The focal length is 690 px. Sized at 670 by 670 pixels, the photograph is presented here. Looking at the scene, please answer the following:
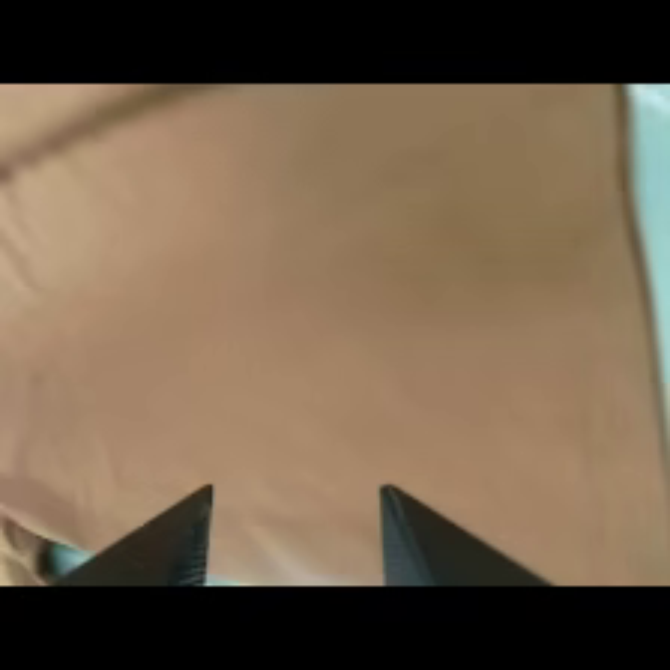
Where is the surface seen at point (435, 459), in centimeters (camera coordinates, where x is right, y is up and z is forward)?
(5.7, -3.4, 27.1)

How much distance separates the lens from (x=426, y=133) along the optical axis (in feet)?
0.785

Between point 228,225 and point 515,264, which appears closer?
point 515,264

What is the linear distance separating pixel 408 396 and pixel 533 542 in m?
0.071

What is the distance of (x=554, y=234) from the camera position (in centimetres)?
21.9

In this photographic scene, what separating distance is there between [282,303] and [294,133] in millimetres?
72

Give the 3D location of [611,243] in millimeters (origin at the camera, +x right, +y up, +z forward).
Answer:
(98, 39, 209)

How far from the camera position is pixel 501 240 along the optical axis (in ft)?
0.759

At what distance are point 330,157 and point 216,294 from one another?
0.094 meters

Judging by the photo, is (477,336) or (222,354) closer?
(477,336)

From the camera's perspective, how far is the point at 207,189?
31.8 centimetres

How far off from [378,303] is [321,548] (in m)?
0.127

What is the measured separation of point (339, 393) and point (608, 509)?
0.373 ft

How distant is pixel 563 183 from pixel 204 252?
6.74 inches

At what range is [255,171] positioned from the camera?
296 mm

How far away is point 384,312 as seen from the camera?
0.270 metres

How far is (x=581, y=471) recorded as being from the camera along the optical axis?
9.17 inches

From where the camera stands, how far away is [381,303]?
0.270 metres

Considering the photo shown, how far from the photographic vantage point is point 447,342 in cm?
25.5

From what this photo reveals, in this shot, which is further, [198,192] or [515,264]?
[198,192]

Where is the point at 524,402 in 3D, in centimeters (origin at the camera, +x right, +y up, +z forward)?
(8.2, -1.1, 24.0)
